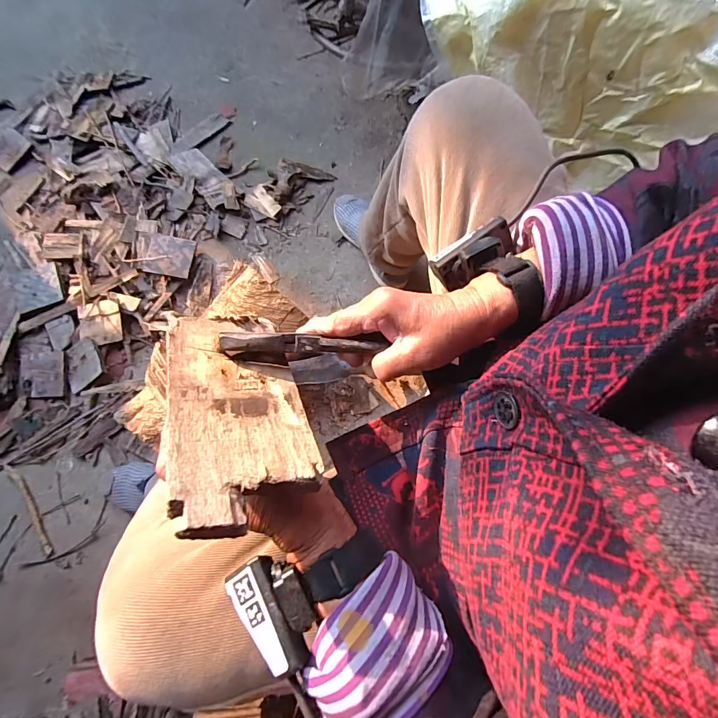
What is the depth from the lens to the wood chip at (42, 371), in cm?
75.9
